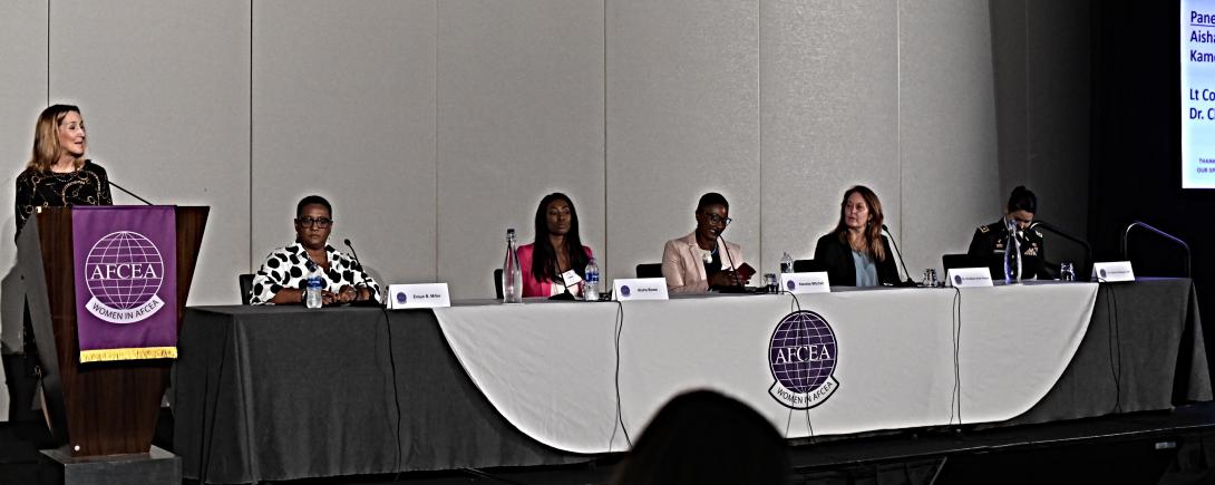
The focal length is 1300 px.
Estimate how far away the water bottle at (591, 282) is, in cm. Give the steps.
Edges: (591, 258), (591, 301)
Actual span ≈ 14.5 cm
Span in pixels = 301 - 258 = 43 px
Distance = focal length * actual span / span in pixels = 1300 * 14.5 / 43 = 438.4 cm
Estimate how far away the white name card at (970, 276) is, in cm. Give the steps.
Edges: (946, 278), (991, 276)
Actual span ≈ 17.3 cm
Span in pixels = sqrt((991 - 946)^2 + (278 - 276)^2) = 45 px
Distance = focal length * actual span / span in pixels = 1300 * 17.3 / 45 = 499.8 cm
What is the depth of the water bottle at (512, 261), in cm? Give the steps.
Edges: (512, 228), (511, 303)
Actual span ≈ 25.2 cm
Span in pixels = sqrt((512 - 511)^2 + (303 - 228)^2) = 75 px
Distance = focal length * actual span / span in pixels = 1300 * 25.2 / 75 = 436.8 cm
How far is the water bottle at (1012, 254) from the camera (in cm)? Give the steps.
Edges: (1013, 219), (1012, 283)
Actual span ≈ 26.5 cm
Span in pixels = sqrt((1013 - 1012)^2 + (283 - 219)^2) = 64 px
Distance = focal length * actual span / span in pixels = 1300 * 26.5 / 64 = 538.3 cm
